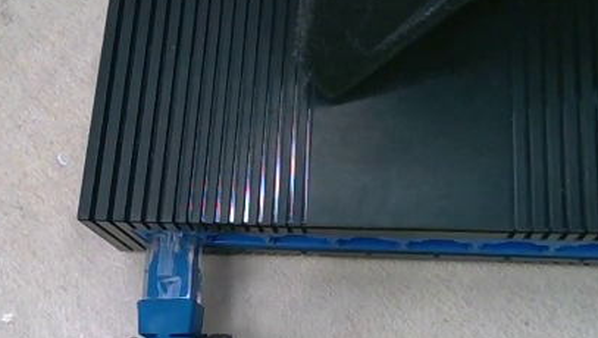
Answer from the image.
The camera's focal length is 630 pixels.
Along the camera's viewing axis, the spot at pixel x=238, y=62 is 0.140 metres out.
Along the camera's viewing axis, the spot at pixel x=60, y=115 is 0.176 metres out.
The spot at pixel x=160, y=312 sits 0.131 metres from the camera.
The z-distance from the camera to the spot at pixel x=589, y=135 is 0.127 metres.
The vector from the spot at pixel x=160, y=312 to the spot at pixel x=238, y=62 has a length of 0.057 metres.
